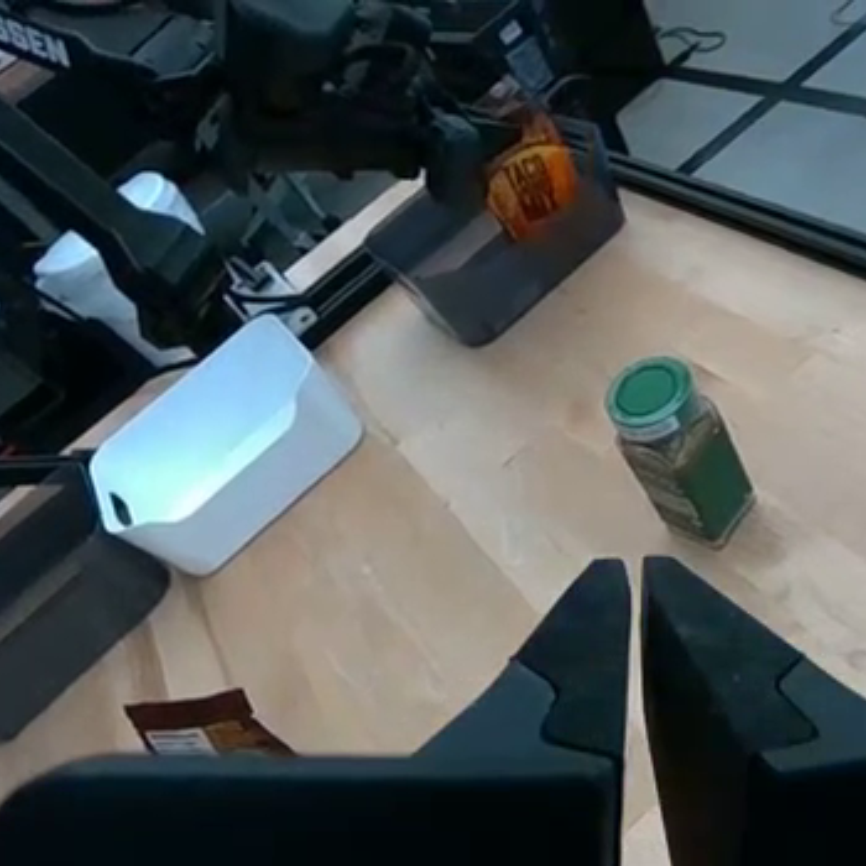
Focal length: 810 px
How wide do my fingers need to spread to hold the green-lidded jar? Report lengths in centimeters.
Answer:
4.9 cm
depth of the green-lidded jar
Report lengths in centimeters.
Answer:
37.8 cm
